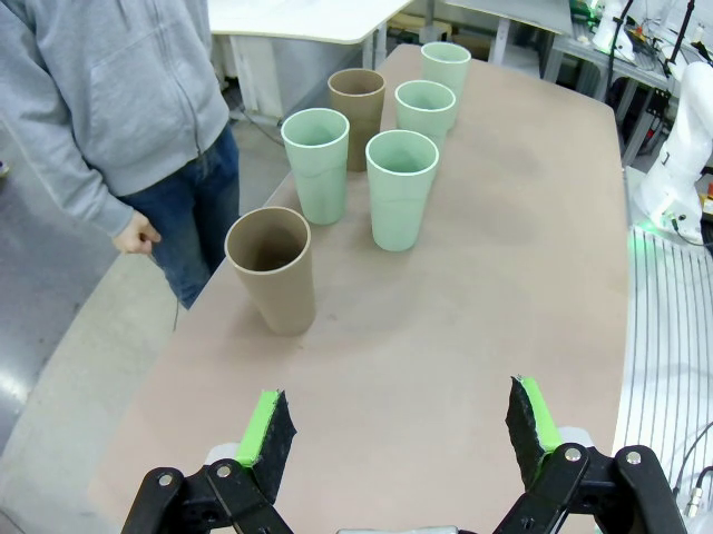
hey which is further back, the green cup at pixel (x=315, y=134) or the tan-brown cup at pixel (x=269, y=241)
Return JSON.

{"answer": "green cup"}

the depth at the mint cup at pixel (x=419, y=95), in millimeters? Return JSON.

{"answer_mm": 586}

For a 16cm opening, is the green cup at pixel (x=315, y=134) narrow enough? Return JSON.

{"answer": true}

